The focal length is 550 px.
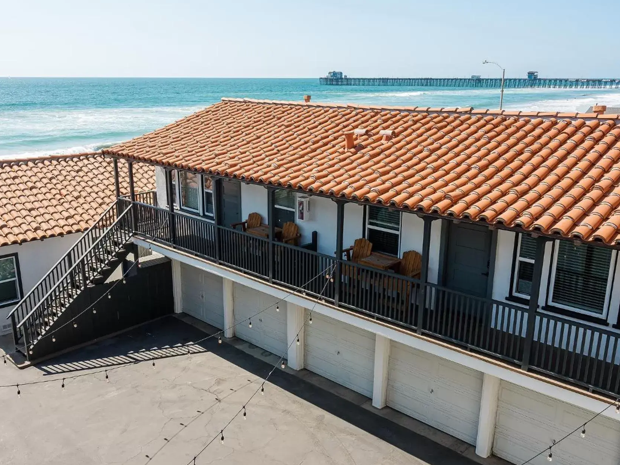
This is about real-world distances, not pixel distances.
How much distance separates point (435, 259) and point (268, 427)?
5428 millimetres

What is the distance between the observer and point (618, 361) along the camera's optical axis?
959 centimetres

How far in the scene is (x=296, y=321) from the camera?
1476cm

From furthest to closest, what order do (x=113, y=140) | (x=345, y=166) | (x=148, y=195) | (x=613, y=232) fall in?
1. (x=113, y=140)
2. (x=148, y=195)
3. (x=345, y=166)
4. (x=613, y=232)

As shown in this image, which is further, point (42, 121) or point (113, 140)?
point (42, 121)

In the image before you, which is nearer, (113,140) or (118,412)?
(118,412)

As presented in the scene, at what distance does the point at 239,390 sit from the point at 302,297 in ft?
11.0

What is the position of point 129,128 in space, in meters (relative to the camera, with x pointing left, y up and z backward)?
(24.72, 14.22, -74.87)

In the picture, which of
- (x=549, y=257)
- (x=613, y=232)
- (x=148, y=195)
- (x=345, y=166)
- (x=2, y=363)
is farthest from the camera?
(x=148, y=195)

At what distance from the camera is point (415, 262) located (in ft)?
39.5

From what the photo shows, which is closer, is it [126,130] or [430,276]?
[430,276]

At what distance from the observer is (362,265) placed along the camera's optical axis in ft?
37.4

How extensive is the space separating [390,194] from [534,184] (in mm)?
2521

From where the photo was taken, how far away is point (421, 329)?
1083 centimetres

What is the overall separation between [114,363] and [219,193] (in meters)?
5.79

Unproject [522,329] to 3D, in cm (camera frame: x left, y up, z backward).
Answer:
(-421, -192, -1086)

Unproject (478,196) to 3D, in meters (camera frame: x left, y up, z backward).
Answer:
(-2.96, 0.64, -9.65)

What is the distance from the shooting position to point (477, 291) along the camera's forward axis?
11543 millimetres

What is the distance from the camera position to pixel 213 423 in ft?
41.8

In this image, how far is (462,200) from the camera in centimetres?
963

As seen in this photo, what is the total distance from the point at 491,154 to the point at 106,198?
14296 mm

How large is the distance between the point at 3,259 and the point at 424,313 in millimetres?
13336

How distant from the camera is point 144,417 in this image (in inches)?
511
